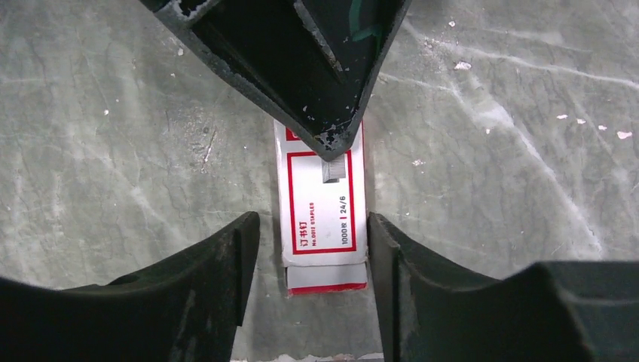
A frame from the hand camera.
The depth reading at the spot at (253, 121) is fifteen centimetres.
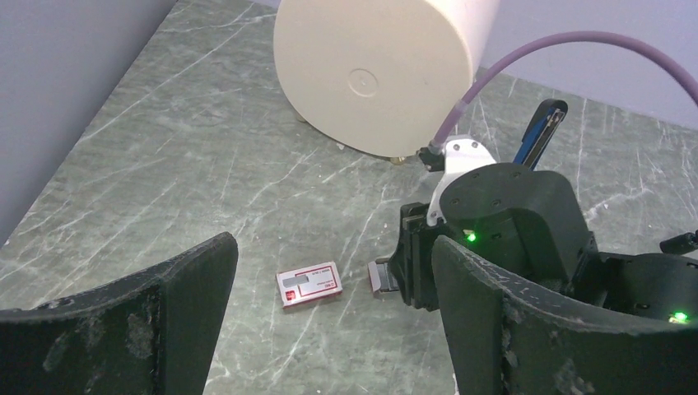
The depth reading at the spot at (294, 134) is fifty-one centimetres.
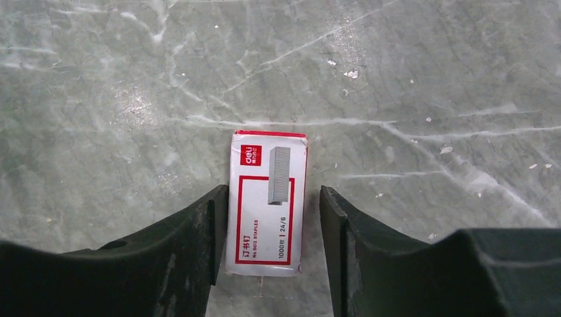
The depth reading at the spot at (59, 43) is fifteen centimetres.
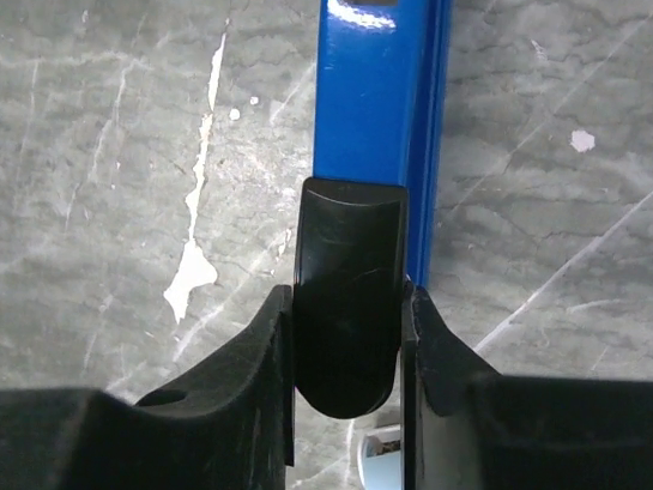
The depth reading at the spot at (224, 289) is twenty-one centimetres.
